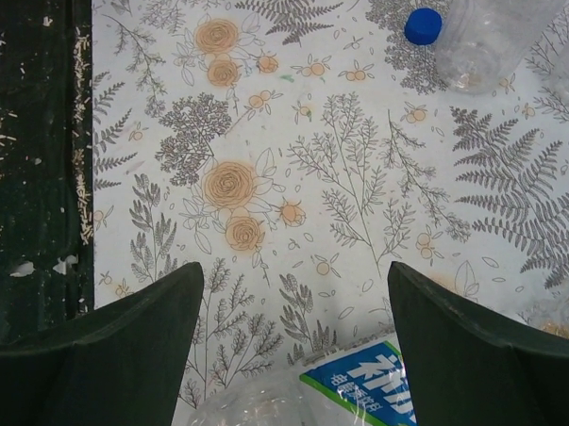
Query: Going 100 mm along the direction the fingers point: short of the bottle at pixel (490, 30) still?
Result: Yep.
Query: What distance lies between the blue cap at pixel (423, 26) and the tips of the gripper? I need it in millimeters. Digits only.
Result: 272
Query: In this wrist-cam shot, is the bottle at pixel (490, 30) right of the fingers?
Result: Yep.
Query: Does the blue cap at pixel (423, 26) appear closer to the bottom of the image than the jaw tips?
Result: Nope.
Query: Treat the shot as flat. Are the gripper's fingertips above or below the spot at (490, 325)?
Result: Above.
